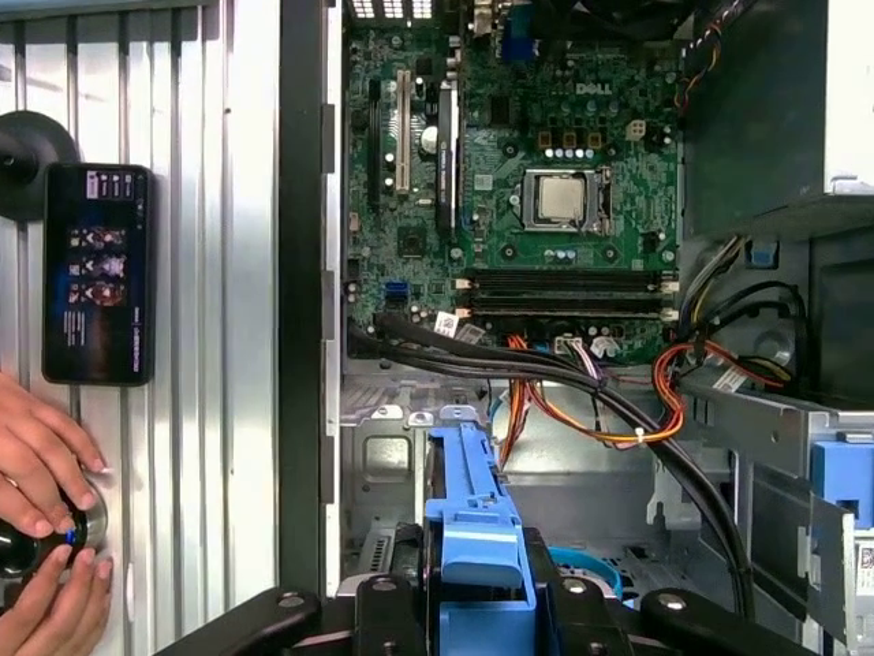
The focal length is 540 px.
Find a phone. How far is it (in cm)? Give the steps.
Pixel: (99, 324)
Endpoints: (97, 384), (100, 164)
Span in the image = √((100 − 97)² + (384 − 164)²) = 220 px
Actual span ≈ 16.5 cm
Depth = focal length × actual span / span in the image = 540 × 16.5 / 220 = 40.5 cm
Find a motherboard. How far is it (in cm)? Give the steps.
Pixel: (511, 198)
Endpoints: (511, 333), (513, 29)
Span in the image = √((513 − 511)² + (333 − 29)²) = 304 px
Actual span ≈ 21.1 cm
Depth = focal length × actual span / span in the image = 540 × 21.1 / 304 = 37.5 cm
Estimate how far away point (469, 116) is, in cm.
39.5
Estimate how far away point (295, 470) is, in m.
0.243
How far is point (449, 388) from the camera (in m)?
0.392
